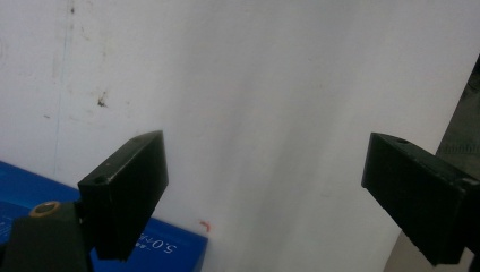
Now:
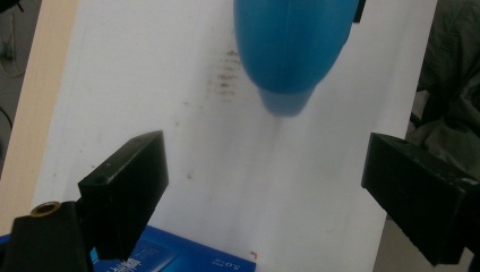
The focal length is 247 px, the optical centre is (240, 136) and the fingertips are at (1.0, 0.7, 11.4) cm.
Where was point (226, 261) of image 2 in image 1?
[157, 238]
